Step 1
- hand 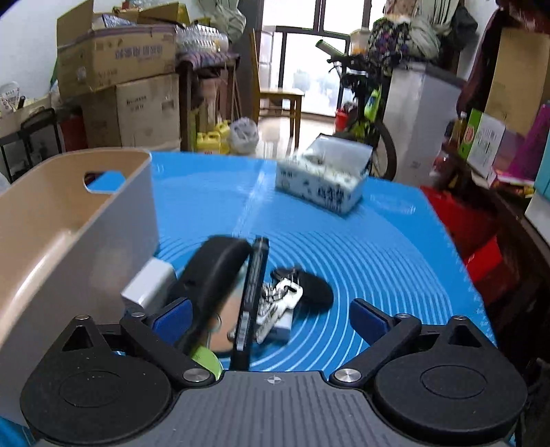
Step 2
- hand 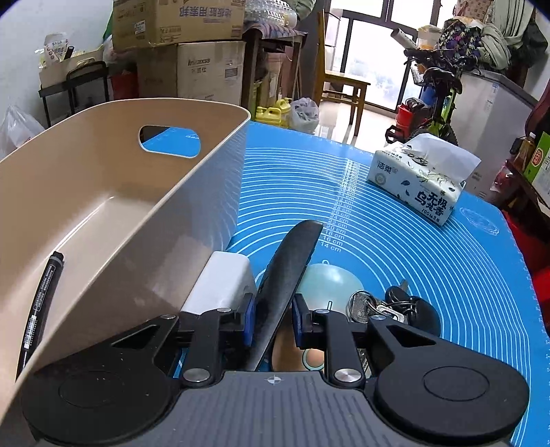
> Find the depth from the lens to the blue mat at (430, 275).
239 mm
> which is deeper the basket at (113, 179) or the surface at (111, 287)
The basket at (113, 179)
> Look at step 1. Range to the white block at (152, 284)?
199 mm
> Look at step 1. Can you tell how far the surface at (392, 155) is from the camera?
1218 mm
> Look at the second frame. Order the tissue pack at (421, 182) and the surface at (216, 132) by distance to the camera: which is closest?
The surface at (216, 132)
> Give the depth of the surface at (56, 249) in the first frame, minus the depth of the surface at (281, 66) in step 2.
-1092 mm
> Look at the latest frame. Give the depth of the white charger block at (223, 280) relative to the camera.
157 mm
